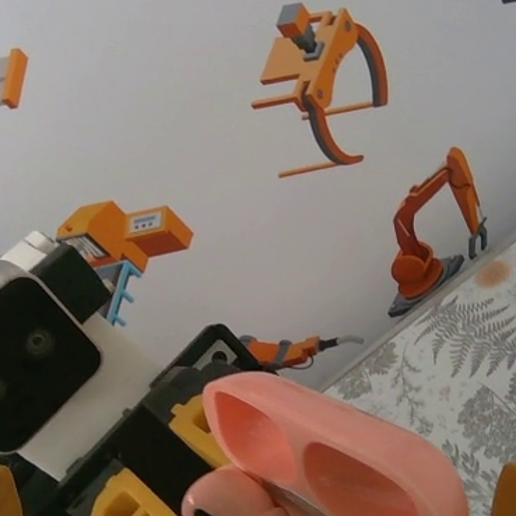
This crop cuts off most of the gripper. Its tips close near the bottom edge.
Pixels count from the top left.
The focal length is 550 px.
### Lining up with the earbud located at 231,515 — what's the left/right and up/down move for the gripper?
Left 0.5 cm, then down 1.0 cm

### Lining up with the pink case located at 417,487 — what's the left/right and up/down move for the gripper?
Right 2.3 cm, then up 1.3 cm

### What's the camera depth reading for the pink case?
7.7 cm

